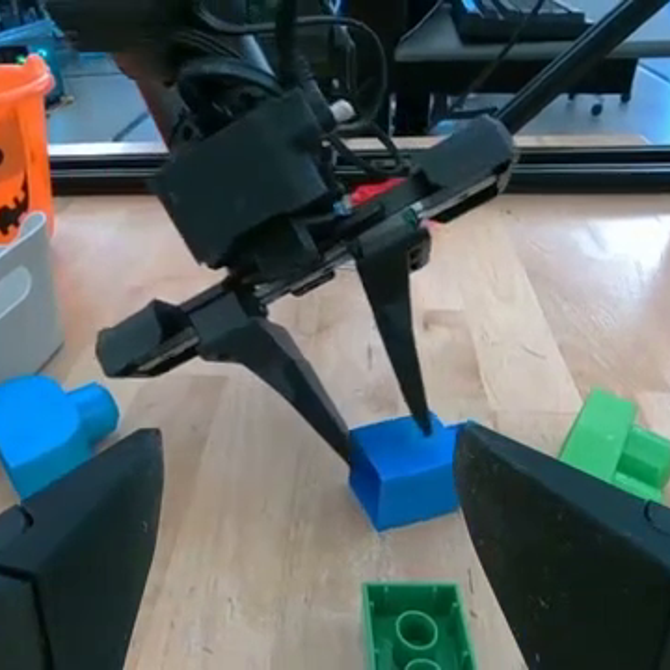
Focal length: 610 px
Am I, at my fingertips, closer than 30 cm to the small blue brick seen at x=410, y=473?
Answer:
Yes.
